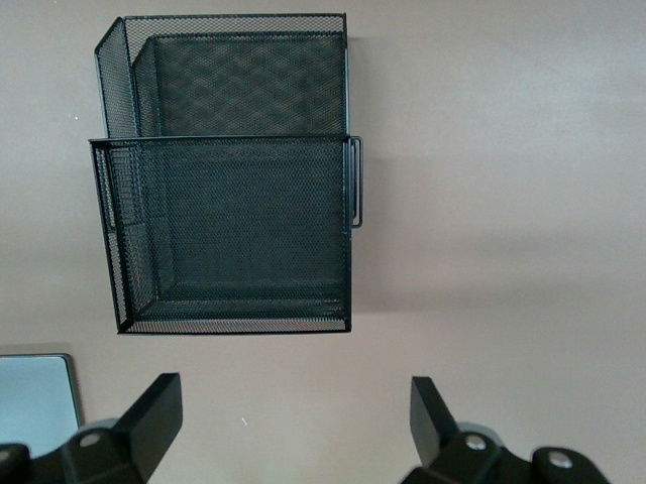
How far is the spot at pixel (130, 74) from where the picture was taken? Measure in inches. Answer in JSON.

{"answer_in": 17.0}

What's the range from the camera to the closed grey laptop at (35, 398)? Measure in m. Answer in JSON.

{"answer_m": 0.590}

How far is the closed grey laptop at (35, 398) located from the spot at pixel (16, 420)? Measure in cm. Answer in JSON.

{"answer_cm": 5.2}

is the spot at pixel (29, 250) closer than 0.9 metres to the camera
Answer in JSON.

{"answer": true}

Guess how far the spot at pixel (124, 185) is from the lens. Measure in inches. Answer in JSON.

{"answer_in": 16.4}

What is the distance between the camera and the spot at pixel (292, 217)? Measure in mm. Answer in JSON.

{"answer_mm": 529}

